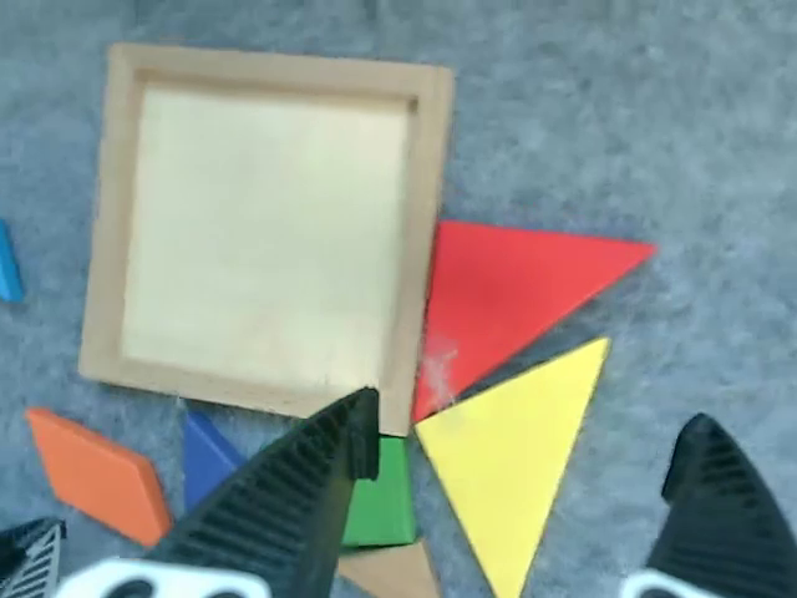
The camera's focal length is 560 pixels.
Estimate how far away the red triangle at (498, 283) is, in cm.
17.9
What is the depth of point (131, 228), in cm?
20.6
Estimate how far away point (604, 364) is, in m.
0.182
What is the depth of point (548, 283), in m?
0.177
